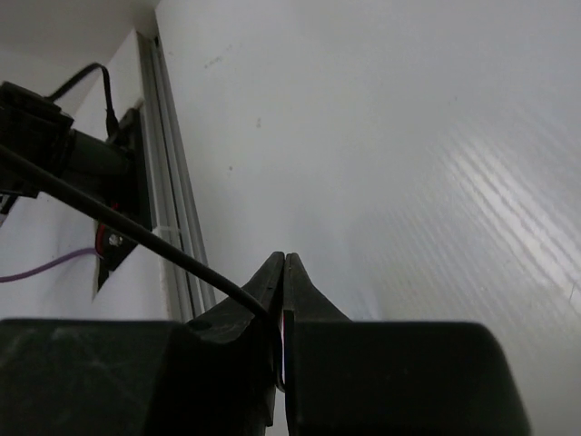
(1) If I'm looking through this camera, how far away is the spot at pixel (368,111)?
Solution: roughly 7.9 inches
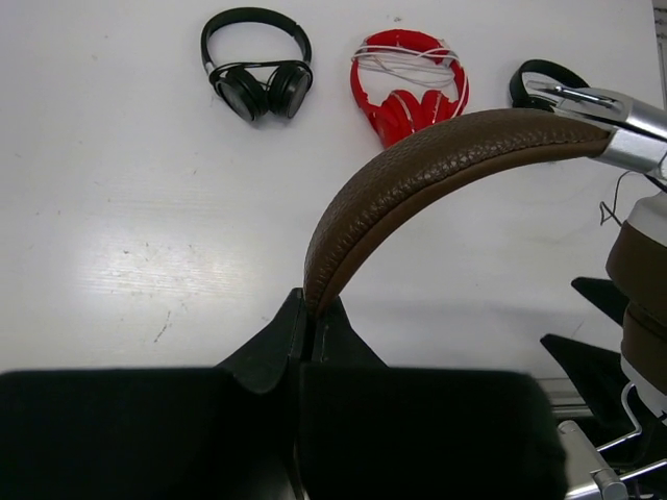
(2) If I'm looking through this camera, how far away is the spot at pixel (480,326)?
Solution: roughly 23.5 inches
